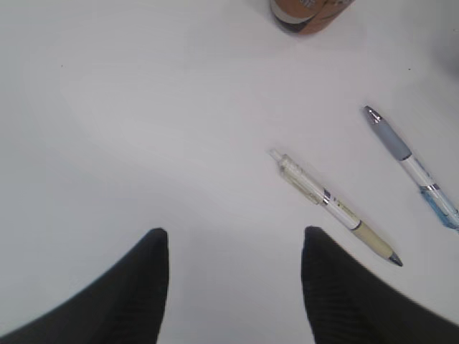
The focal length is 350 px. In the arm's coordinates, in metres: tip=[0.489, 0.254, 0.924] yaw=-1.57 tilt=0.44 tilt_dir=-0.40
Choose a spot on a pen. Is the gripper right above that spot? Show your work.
Pen: at (292, 172)
Going straight down, the gripper lands at: (196, 207)
Gap right in the image ≈ 0.076 m
Gap up in the image ≈ 0.029 m
Image right, in the arm's axes = (cos(yaw), sin(yaw)) = (cos(-1.57), sin(-1.57)) = (0.001, -1.000)
Image up, in the arm's axes = (-sin(yaw), cos(yaw)) = (1.000, 0.001)
Move = gap right × image right + gap up × image up = 0.076 × (0.001, -1.000) + 0.029 × (1.000, 0.001) = (0.029, -0.076) m
Goal = tip + move = (0.489, 0.254) + (0.029, -0.076) = (0.518, 0.178) m
Length of the move = √(0.029² + (-0.076)²) = 0.081 m
Lined up (within 0.02 m)? 0.081 ≥ 0.02, so no
